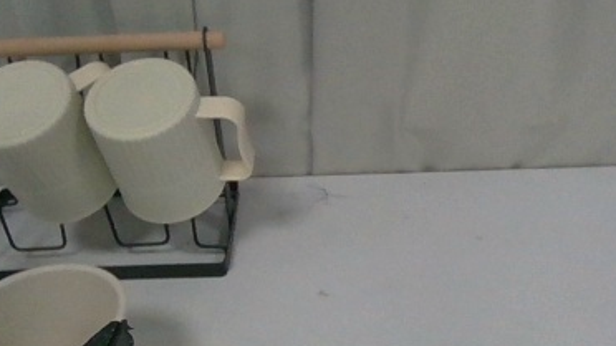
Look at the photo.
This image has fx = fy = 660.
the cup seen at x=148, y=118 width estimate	99 mm
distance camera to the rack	541 mm
